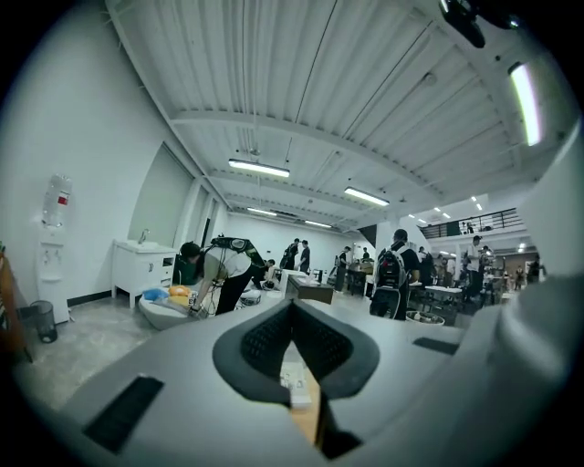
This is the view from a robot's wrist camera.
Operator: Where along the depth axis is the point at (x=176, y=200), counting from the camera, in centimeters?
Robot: 266.6 centimeters
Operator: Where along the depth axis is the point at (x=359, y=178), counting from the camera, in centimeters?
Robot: 266.8 centimeters
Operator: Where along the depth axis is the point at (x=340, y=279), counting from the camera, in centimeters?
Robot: 462.2 centimeters
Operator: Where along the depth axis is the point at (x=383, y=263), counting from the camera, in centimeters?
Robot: 137.0 centimeters
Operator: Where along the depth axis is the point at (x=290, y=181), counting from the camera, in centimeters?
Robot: 333.9 centimeters
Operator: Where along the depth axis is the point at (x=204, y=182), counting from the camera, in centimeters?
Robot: 343.4 centimeters
